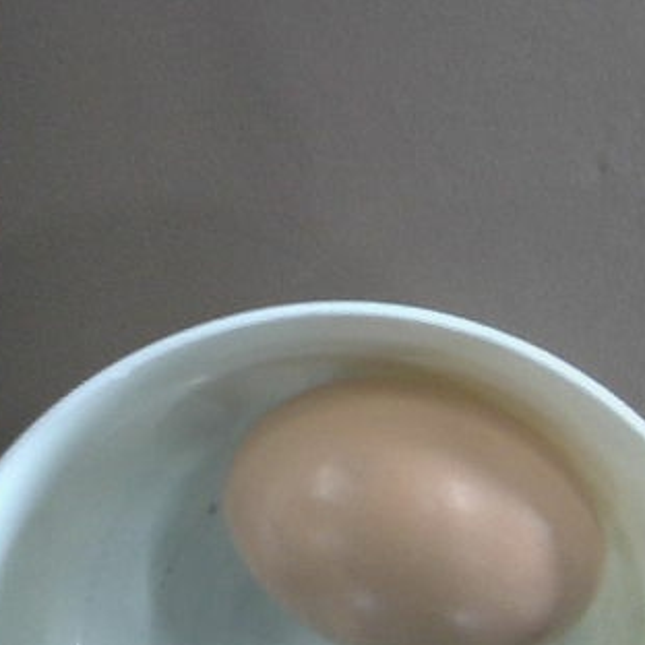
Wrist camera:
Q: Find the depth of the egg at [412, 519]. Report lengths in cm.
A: 15
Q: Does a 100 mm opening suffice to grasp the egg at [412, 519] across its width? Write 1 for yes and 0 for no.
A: 1
